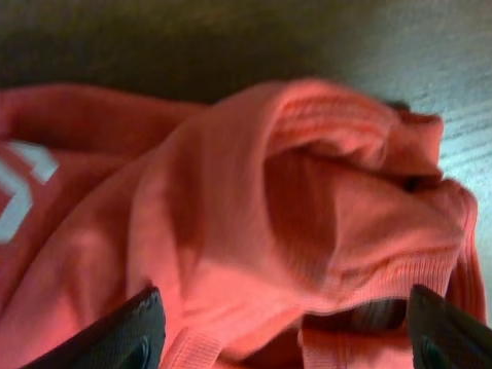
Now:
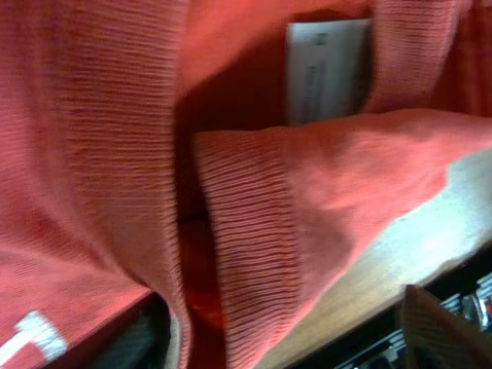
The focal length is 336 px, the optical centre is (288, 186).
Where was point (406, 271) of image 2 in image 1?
out of view
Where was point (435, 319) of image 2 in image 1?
on the gripper
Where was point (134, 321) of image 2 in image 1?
on the gripper
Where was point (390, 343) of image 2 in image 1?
out of view
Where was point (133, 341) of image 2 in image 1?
on the gripper
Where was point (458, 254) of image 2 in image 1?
out of view
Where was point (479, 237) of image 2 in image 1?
out of view
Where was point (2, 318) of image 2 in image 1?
out of view
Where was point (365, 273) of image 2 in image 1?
out of view
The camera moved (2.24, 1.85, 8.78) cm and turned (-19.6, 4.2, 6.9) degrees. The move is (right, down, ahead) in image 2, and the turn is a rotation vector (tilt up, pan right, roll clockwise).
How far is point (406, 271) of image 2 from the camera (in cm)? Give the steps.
Match in image 1: out of view, so can't triangulate
Depth by eye ≈ 28.4 cm
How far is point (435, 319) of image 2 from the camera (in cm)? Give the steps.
Match in image 1: it moves with the camera, so can't triangulate
Depth by eye ≈ 7.4 cm
